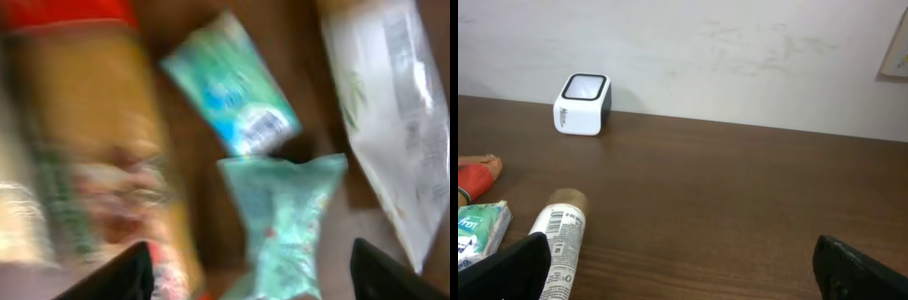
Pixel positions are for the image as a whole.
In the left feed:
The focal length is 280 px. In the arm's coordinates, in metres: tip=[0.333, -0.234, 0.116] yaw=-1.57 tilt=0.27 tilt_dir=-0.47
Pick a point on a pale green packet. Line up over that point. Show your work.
Pale green packet: at (277, 226)
Spot straight below the gripper: (234, 177)
Offset right in the image: about 0.026 m
Offset up in the image: about -0.030 m
Image right, in the arm's axes = (cos(yaw), sin(yaw)) = (cos(-1.57), sin(-1.57)) = (0.001, -1.000)
Image up, in the arm's axes = (-sin(yaw), cos(yaw)) = (1.000, 0.001)
Move = offset right * image right + offset up * image up = 0.026 * (0.001, -1.000) + (-0.030) * (1.000, 0.001) = (-0.030, -0.026) m
Target = tip + move = (0.333, -0.234) + (-0.030, -0.026) = (0.303, -0.260) m
Distance to move = sqrt((-0.030)^2 + (-0.026)^2) = 0.040 m
Lined up already (within 0.02 m)? 0.040 >= 0.02, so no
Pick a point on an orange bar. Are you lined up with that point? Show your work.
Orange bar: at (89, 148)
Spot straight below the gripper: (234, 177)
Offset right in the image: about -0.084 m
Offset up in the image: about 0.022 m
Image right, in the arm's axes = (cos(yaw), sin(yaw)) = (cos(-1.57), sin(-1.57)) = (0.001, -1.000)
Image up, in the arm's axes = (-sin(yaw), cos(yaw)) = (1.000, 0.001)
Move = offset right * image right + offset up * image up = -0.084 * (0.001, -1.000) + 0.022 * (1.000, 0.001) = (0.022, 0.084) m
Target = tip + move = (0.333, -0.234) + (0.022, 0.084) = (0.355, -0.150) m
Distance to move = sqrt(0.022^2 + 0.084^2) = 0.087 m
Lined up (within 0.02 m)? 0.087 >= 0.02, so no
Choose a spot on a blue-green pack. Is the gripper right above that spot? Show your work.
Blue-green pack: at (231, 86)
Spot straight below the gripper: (234, 177)
Offset right in the image: about -0.003 m
Offset up in the image: about 0.057 m
Image right, in the arm's axes = (cos(yaw), sin(yaw)) = (cos(-1.57), sin(-1.57)) = (0.001, -1.000)
Image up, in the arm's axes = (-sin(yaw), cos(yaw)) = (1.000, 0.001)
Move = offset right * image right + offset up * image up = -0.003 * (0.001, -1.000) + 0.057 * (1.000, 0.001) = (0.057, 0.003) m
Target = tip + move = (0.333, -0.234) + (0.057, 0.003) = (0.390, -0.231) m
Distance to move = sqrt(0.057^2 + 0.003^2) = 0.057 m
Lined up (within 0.02 m)? 0.057 >= 0.02, so no
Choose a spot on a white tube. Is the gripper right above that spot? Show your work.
White tube: at (400, 121)
Spot straight below the gripper: (234, 177)
Offset right in the image: about 0.104 m
Offset up in the image: about 0.038 m
Image right, in the arm's axes = (cos(yaw), sin(yaw)) = (cos(-1.57), sin(-1.57)) = (0.001, -1.000)
Image up, in the arm's axes = (-sin(yaw), cos(yaw)) = (1.000, 0.001)
Move = offset right * image right + offset up * image up = 0.104 * (0.001, -1.000) + 0.038 * (1.000, 0.001) = (0.038, -0.104) m
Target = tip + move = (0.333, -0.234) + (0.038, -0.104) = (0.371, -0.338) m
Distance to move = sqrt(0.038^2 + (-0.104)^2) = 0.111 m
Lined up (within 0.02 m)? 0.111 >= 0.02, so no
